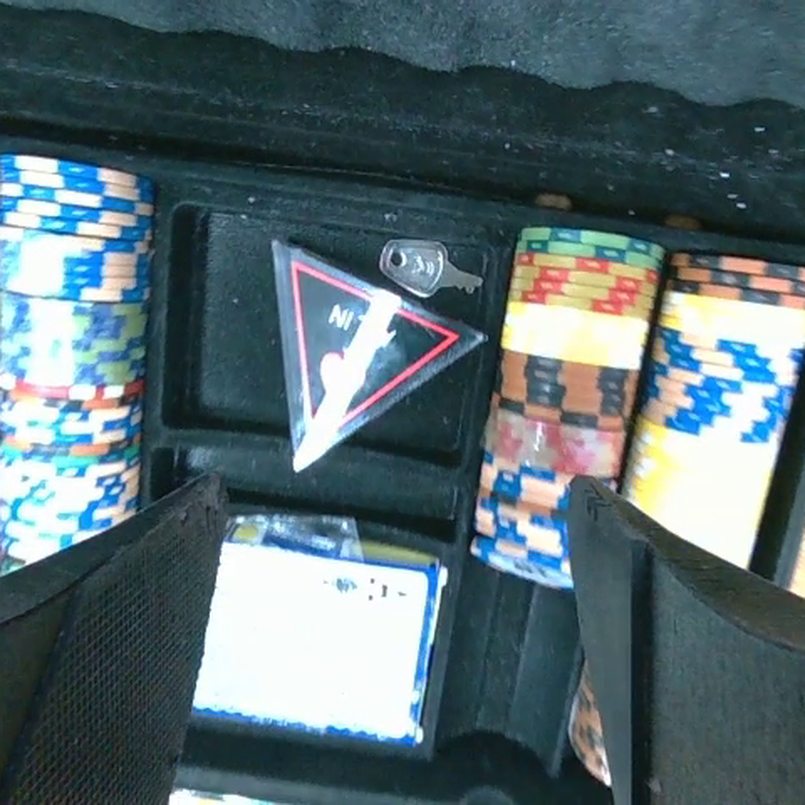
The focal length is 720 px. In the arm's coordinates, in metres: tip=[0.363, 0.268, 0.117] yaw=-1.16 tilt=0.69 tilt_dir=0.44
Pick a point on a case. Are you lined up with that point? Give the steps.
Case: at (332, 124)
Going straight down, the gripper lands at: (417, 410)
Offset right in the picture ~ -0.020 m
Offset up in the picture ~ 0.083 m
Picture right, in the arm's axes = (cos(yaw), sin(yaw)) = (cos(-1.16), sin(-1.16)) = (0.399, -0.917)
Picture up, in the arm's axes = (-sin(yaw), cos(yaw)) = (0.917, 0.399)
Move = offset right * picture right + offset up * picture up = -0.020 * (0.399, -0.917) + 0.083 * (0.917, 0.399) = (0.068, 0.051) m
Target = tip + move = (0.363, 0.268) + (0.068, 0.051) = (0.431, 0.319) m
Length of the move = sqrt(0.068**2 + 0.051**2) = 0.085 m
Lined up (within 0.02 m)? 0.085 >= 0.02, so no
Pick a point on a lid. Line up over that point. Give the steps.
Lid: at (708, 109)
Going straight down, the gripper lands at: (417, 410)
Offset right in the picture ~ 0.075 m
Offset up in the picture ~ 0.085 m
Picture right, in the arm's axes = (cos(yaw), sin(yaw)) = (cos(-1.16), sin(-1.16)) = (0.399, -0.917)
Picture up, in the arm's axes = (-sin(yaw), cos(yaw)) = (0.917, 0.399)
Move = offset right * picture right + offset up * picture up = 0.075 * (0.399, -0.917) + 0.085 * (0.917, 0.399) = (0.108, -0.035) m
Target = tip + move = (0.363, 0.268) + (0.108, -0.035) = (0.471, 0.233) m
Length of the move = sqrt(0.108**2 + (-0.035)**2) = 0.114 m
Lined up already (within 0.02 m)? 0.114 >= 0.02, so no
